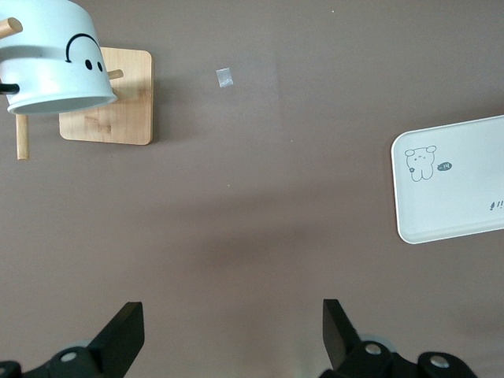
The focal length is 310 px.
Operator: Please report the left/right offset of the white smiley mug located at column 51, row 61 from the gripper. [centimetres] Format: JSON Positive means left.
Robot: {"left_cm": 16.4}
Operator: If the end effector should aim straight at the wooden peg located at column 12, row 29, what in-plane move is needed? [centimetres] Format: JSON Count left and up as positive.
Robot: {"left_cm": 15.8, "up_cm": 17.1}
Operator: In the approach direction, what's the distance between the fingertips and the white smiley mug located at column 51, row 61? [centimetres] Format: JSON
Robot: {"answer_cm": 11.0}
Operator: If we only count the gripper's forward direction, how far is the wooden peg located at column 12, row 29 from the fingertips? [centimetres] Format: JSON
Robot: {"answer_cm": 6.3}
